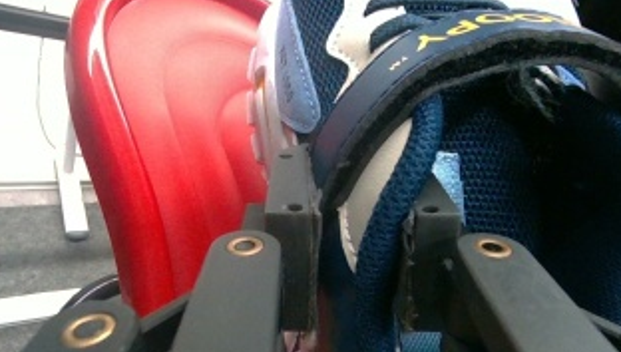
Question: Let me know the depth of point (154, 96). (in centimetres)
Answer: 17.8 cm

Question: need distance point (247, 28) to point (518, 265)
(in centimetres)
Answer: 20.0 cm

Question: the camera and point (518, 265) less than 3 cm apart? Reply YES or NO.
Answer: NO

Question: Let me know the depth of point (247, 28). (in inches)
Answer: 9.2 in

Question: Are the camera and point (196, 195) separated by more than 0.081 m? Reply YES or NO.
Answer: YES

